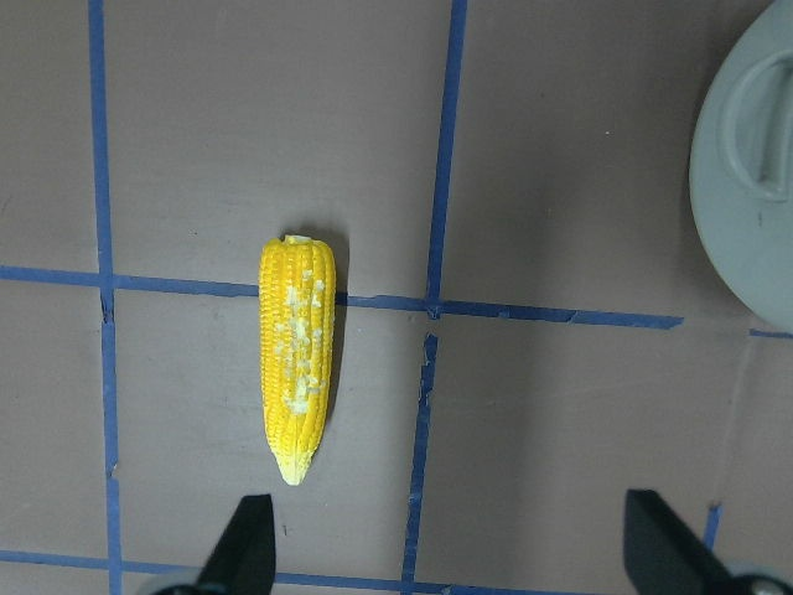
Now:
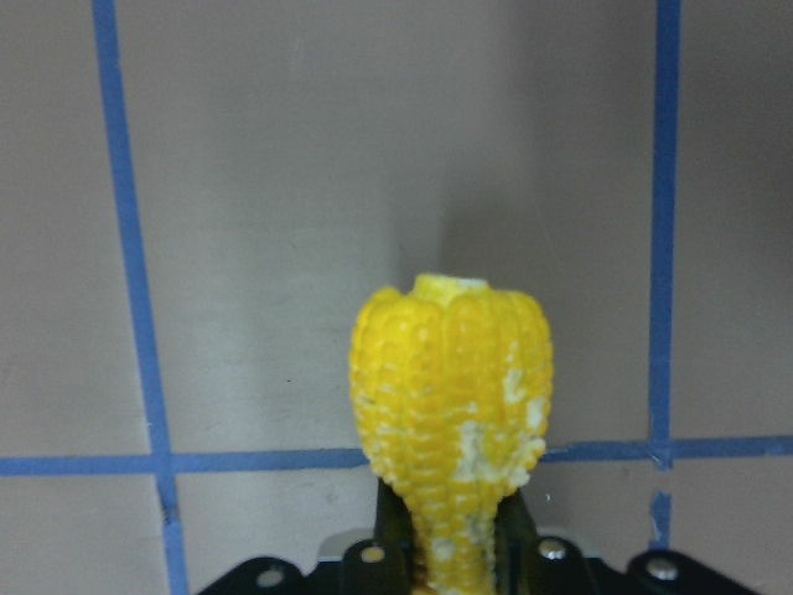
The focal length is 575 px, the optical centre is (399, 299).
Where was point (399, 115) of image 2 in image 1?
[282, 66]
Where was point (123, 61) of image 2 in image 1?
[104, 5]
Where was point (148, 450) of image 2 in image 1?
[97, 270]
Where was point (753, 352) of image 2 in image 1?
[494, 249]
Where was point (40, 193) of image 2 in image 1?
[40, 86]
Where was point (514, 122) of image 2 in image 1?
[355, 80]
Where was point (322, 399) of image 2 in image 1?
[217, 249]
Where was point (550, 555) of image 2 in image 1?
on the gripper
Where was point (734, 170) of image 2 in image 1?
[489, 129]
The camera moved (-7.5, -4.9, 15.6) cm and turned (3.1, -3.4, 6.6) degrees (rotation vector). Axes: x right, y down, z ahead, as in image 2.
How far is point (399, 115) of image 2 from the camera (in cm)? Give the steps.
Same point in image 1: (282, 66)
Lens distortion: small
Corrected for the turn = (282, 66) rotated by (-3.1, 3.4, -6.6) degrees = (296, 116)
Parallax in x = 296 − 399 = -103 px
Pixels from centre = 296 − 399 = -103 px
Depth = (focal length × move right − pixels from centre × move ahead) ÷ parallax = (575 × (-7.5) − (-103) × 15.6) ÷ (-103) = (-4312.5 − (-1606.8)) ÷ (-103) = -2705.7 ÷ (-103) = 26.3 cm
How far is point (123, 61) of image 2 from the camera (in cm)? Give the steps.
Same point in image 1: (104, 5)
Lens distortion: small
Corrected for the turn = (104, 5) rotated by (-3.1, 3.4, -6.6) degrees = (124, 83)
Parallax in y = 83 − 61 = 22 px
Pixels from centre = 83 − 299 = -216 px
Depth = (focal length × move down − pixels from centre × move ahead) ÷ parallax = (575 × (-4.9) − (-216) × 15.6) ÷ 22 = (-2817.5 − (-3369.6)) ÷ 22 = 552.1 ÷ 22 = 25.1 cm
